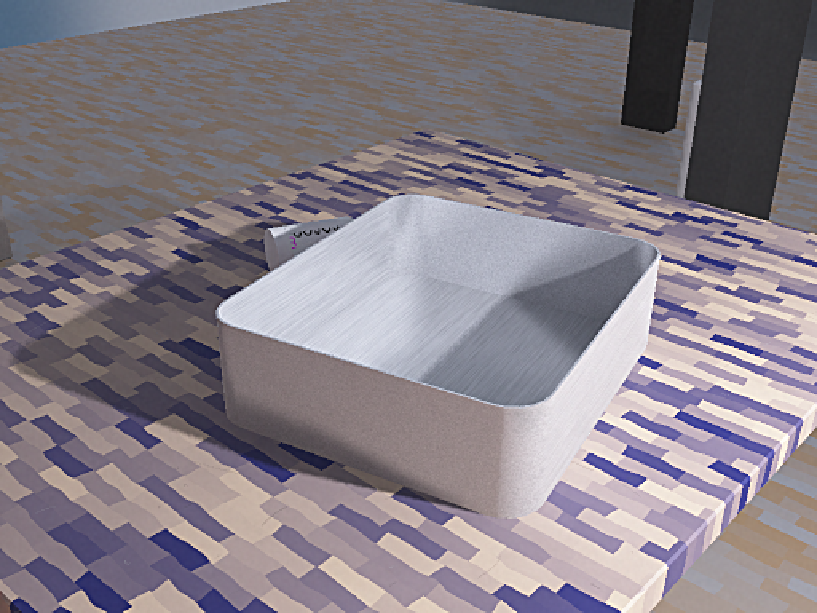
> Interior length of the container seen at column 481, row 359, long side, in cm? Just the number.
30.1
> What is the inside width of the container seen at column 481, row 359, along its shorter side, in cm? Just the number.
26.3
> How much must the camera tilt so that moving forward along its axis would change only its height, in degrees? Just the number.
62
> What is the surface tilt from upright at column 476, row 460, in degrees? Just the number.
0
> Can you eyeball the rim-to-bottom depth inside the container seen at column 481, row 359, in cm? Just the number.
8.7
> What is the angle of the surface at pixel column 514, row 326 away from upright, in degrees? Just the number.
90
